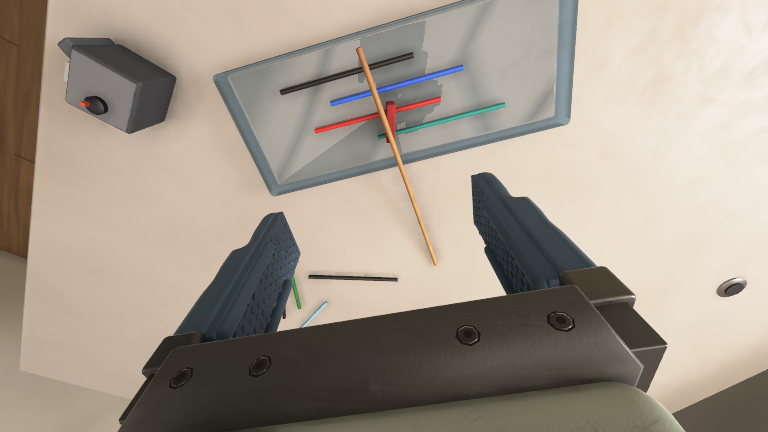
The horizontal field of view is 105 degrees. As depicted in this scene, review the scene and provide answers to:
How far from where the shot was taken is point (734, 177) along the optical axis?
476 mm

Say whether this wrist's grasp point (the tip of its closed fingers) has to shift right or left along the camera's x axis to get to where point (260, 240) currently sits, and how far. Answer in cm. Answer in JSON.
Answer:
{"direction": "left", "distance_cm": 5.2}

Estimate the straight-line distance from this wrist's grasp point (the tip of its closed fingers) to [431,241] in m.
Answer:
0.389

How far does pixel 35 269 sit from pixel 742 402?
2.290 m

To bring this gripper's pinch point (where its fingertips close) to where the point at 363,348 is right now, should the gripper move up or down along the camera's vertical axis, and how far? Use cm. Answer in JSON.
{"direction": "down", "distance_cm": 2.7}

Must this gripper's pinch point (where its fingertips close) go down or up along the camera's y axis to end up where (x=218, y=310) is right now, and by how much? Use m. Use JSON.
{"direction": "down", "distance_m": 0.030}

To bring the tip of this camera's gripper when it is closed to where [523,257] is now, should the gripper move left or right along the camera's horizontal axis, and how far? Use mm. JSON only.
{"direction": "right", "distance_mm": 44}

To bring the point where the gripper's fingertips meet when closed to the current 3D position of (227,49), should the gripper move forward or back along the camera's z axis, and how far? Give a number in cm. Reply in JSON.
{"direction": "forward", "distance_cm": 21.9}

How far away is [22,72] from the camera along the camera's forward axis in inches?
40.09

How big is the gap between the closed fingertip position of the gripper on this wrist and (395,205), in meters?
0.339

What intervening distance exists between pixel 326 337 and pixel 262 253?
6.8 cm

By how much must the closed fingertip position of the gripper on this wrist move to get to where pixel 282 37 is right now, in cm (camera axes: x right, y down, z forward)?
(-12.4, -22.3, 21.4)

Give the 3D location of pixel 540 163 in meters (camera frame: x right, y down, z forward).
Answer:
(0.243, -0.082, 0.458)

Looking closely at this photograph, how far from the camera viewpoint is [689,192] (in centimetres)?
48.9

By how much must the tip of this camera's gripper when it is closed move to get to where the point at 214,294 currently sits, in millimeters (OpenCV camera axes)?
(-56, 26, -53)

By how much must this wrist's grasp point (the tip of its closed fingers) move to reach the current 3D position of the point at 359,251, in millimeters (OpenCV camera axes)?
(-43, 64, 385)

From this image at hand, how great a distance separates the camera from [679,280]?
1.934 feet

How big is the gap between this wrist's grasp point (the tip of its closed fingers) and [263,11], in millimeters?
347

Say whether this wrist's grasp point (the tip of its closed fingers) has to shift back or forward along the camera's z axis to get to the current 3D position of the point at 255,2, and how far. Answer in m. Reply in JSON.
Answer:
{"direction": "forward", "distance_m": 0.195}

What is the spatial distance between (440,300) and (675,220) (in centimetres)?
43.7
